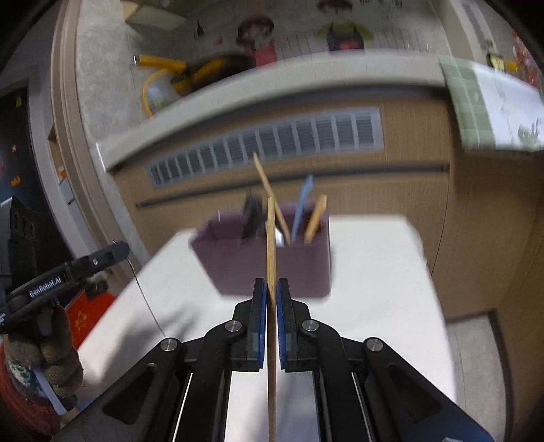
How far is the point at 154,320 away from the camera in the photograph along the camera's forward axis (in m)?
0.30

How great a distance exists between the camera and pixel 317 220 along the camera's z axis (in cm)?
26.8

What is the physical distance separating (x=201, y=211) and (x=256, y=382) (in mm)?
438

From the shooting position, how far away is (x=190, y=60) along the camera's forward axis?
434 mm

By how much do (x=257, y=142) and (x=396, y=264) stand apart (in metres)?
0.34

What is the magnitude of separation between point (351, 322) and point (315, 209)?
15.3cm

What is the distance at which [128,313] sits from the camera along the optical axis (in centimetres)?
32.0

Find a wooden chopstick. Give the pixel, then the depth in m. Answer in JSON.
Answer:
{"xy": [271, 245], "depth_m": 0.140}

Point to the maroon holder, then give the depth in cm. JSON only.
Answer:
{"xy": [245, 268], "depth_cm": 26.3}

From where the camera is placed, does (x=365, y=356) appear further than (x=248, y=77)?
No

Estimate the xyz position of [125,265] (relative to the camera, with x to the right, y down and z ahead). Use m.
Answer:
(-0.519, 0.124, 0.609)

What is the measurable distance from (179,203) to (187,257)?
0.567 feet

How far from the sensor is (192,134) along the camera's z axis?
16.44 inches

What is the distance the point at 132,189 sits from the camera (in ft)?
1.86

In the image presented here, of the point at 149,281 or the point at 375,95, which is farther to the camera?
the point at 149,281

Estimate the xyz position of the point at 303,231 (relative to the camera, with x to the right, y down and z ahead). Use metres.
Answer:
(0.046, 0.000, 0.295)

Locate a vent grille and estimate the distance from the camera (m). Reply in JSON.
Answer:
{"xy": [272, 146], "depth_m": 0.389}

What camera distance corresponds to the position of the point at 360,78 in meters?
0.25

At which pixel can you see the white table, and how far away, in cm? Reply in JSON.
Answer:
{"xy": [374, 265], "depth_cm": 29.3}

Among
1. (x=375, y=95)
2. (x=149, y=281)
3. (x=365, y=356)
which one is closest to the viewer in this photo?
(x=365, y=356)

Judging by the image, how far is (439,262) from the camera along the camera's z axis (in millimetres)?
401
